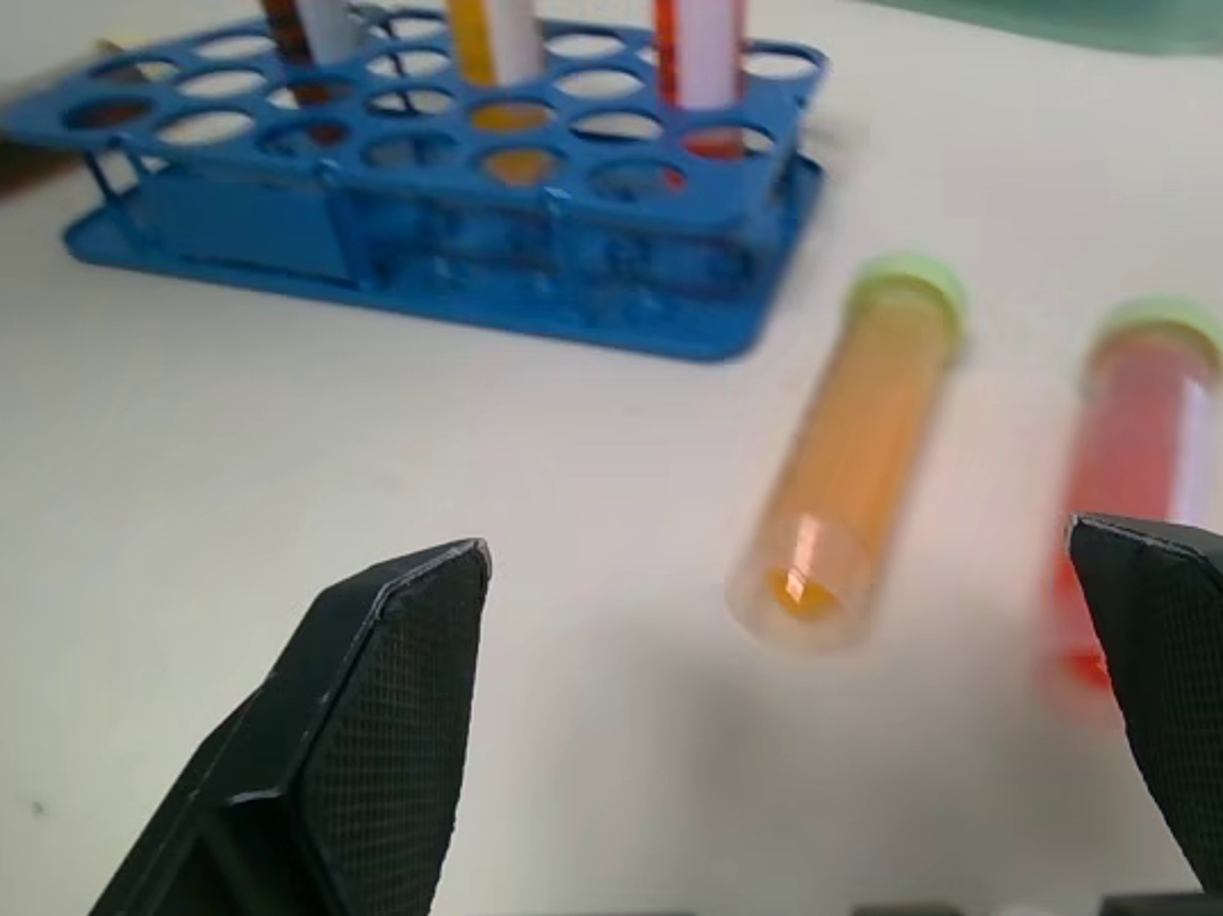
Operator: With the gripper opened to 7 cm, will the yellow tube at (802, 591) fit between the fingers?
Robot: yep
